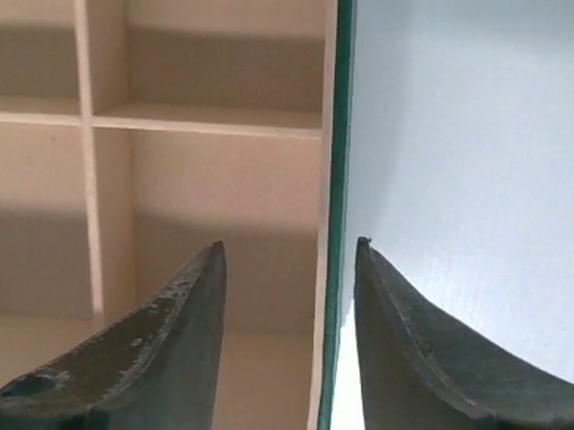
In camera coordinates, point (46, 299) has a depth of 23.8 cm.
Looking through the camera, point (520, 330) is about 22.8 cm away.
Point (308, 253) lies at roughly 22.0 cm from the camera.
